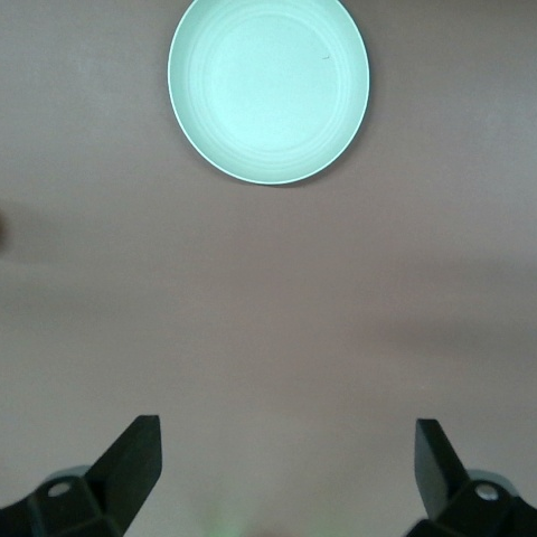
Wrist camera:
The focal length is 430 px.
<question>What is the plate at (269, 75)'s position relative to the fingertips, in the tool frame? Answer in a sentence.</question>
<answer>Travel 46 millimeters to the left, 246 millimeters up and 370 millimeters forward.</answer>
